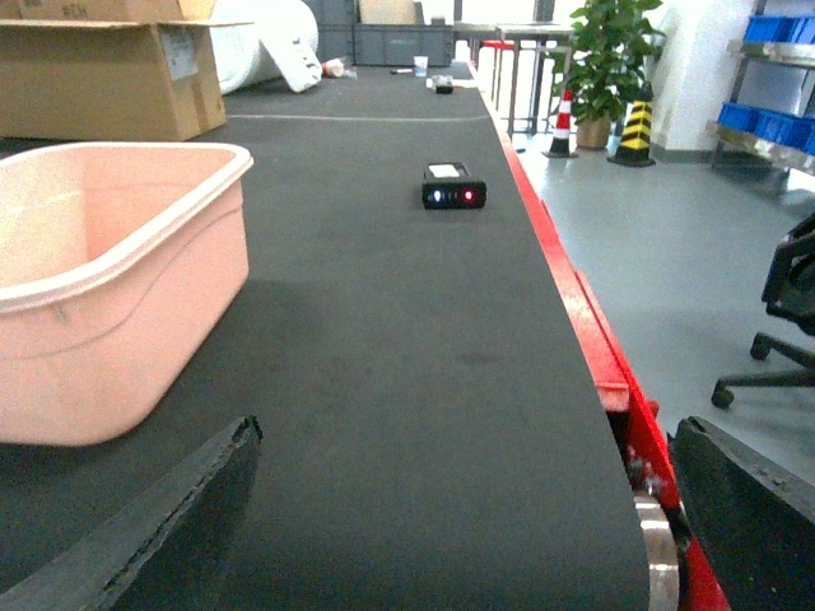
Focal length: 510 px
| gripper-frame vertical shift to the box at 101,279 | 5.5 cm down |
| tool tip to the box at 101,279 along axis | 17.8 cm |
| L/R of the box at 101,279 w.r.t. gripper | left |
